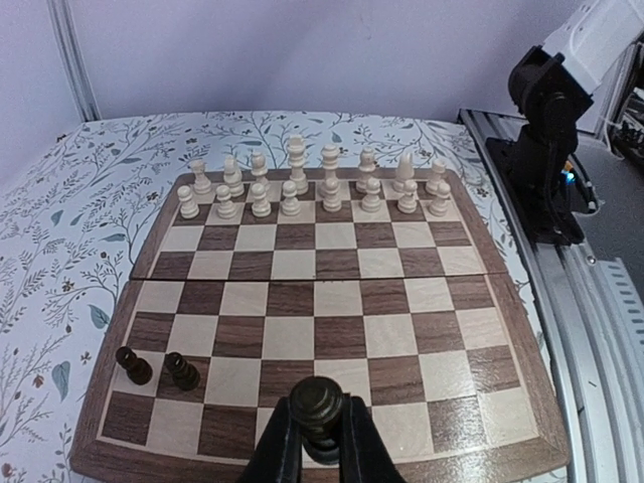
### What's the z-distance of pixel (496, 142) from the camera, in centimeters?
Around 41.1 centimeters.

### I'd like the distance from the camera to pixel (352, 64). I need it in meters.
Around 0.494 meters.

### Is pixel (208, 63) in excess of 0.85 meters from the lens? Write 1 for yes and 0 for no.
0

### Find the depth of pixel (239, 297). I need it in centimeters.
Around 22.1 centimeters.

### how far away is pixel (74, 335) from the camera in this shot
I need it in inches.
Around 8.7 inches.

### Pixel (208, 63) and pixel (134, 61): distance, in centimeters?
Around 15.9 centimeters.

